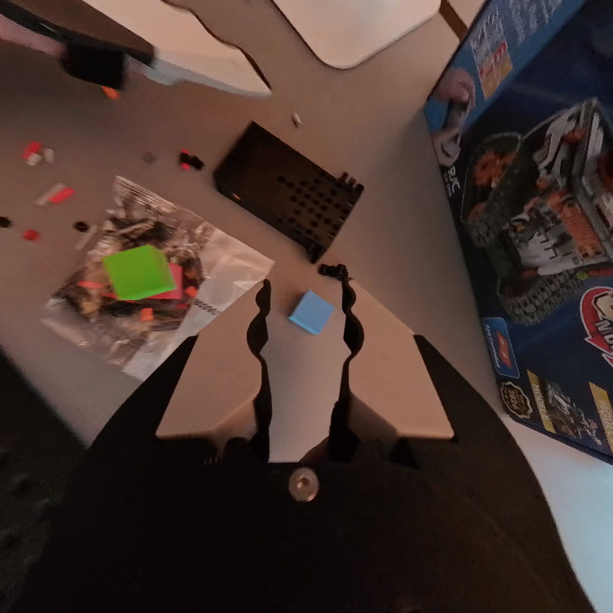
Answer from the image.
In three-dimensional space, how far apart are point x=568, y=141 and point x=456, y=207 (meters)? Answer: 0.098 meters or so.
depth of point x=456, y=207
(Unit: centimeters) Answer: The depth is 24.4 centimeters.
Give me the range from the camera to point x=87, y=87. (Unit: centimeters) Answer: 20.7 centimeters or so.
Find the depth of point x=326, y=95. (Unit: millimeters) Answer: It's roughly 243 millimeters from the lens.
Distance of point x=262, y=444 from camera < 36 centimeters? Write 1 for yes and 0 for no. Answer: 1
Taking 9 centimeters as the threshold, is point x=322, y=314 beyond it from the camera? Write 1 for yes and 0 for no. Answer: 1
